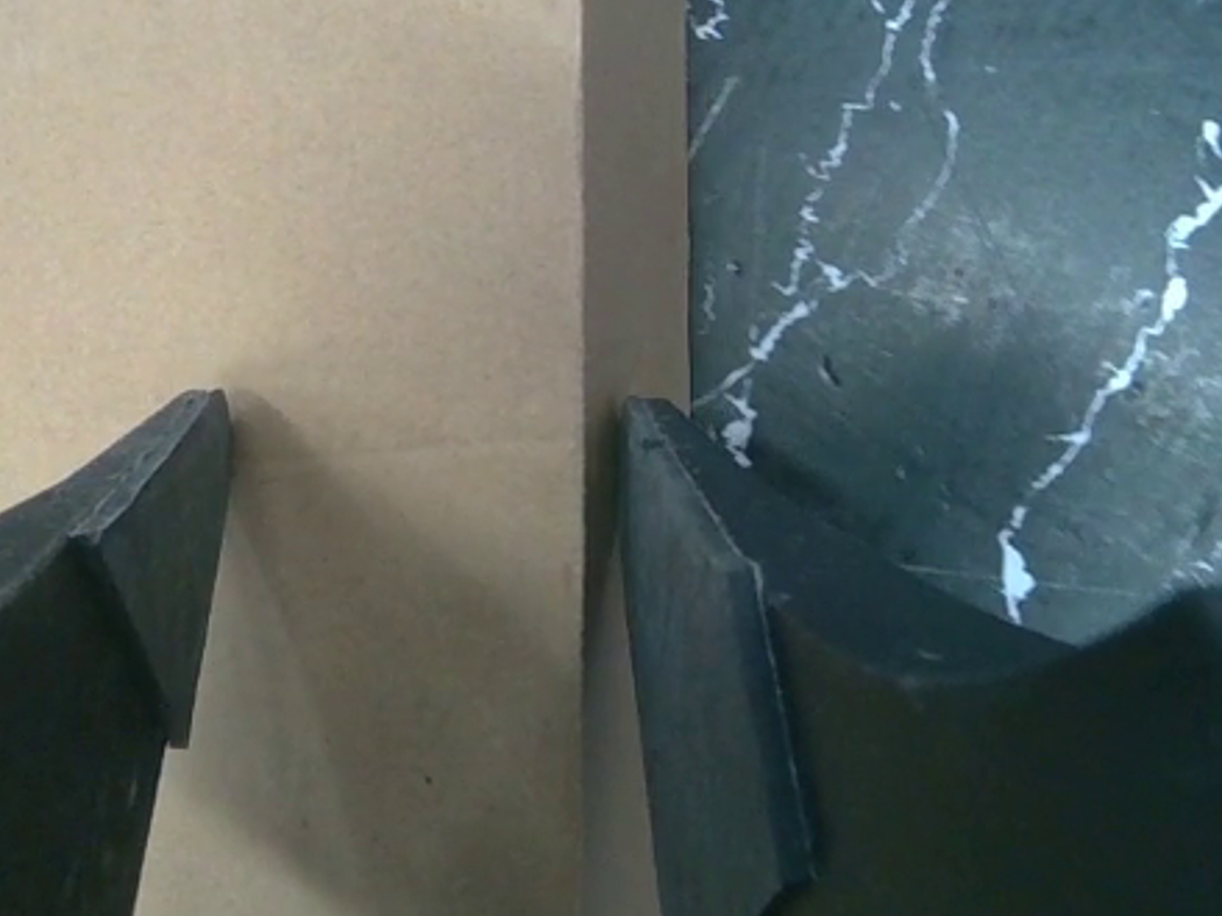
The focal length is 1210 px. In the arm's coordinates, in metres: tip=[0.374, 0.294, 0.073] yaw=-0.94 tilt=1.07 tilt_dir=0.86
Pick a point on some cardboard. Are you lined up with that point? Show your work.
Cardboard: pixel (1, 162)
Where the gripper would land if it went straight down: (420, 422)
Error right in the image ≈ -0.058 m
Error up in the image ≈ 0.036 m
Image right, in the arm's axes = (cos(yaw), sin(yaw)) = (cos(-0.94), sin(-0.94)) = (0.590, -0.808)
Image up, in the arm's axes = (-sin(yaw), cos(yaw)) = (0.808, 0.590)
Move = error right × image right + error up × image up = -0.058 × (0.590, -0.808) + 0.036 × (0.808, 0.590) = (-0.005, 0.068) m
Target = tip + move = (0.374, 0.294) + (-0.005, 0.068) = (0.369, 0.362) m
Distance to move = √((-0.005)² + 0.068²) = 0.068 m
Lined up (within 0.02 m)? 0.068 ≥ 0.02, so no
